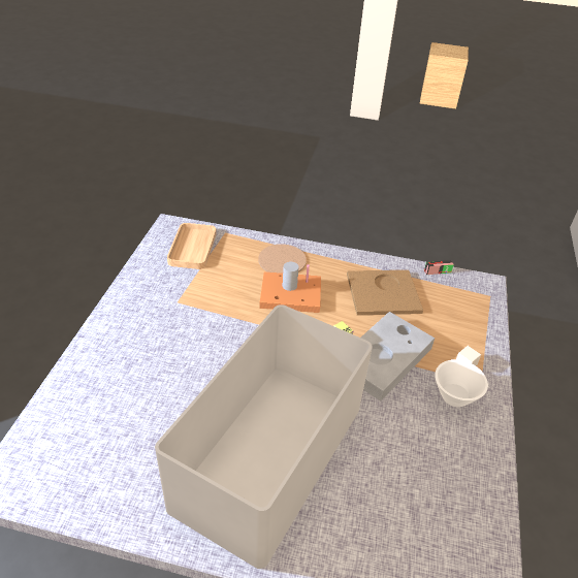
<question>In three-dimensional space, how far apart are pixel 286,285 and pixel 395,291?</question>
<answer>0.21 metres.</answer>
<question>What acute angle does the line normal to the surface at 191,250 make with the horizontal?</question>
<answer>90 deg.</answer>
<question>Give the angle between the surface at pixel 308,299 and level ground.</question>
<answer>2 deg.</answer>
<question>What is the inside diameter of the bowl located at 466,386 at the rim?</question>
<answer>0.08 metres.</answer>
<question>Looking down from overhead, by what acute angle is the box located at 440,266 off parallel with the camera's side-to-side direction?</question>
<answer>10 deg.</answer>
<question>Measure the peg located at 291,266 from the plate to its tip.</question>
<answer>0.05 metres.</answer>
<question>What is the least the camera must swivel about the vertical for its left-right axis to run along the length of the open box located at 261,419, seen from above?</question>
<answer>60 deg.</answer>
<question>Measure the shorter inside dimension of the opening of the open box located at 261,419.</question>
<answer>0.15 metres.</answer>
